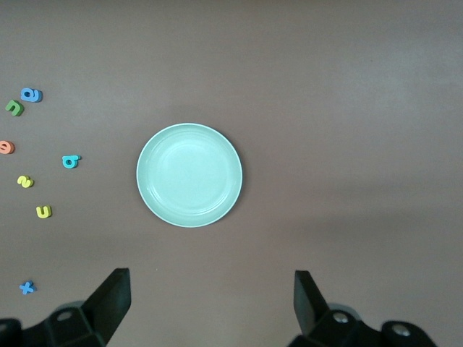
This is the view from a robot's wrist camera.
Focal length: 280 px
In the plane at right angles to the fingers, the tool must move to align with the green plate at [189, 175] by 71 mm left and 14 mm up.
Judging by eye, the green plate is 544 mm from the camera.
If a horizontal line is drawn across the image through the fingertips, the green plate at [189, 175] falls above it.
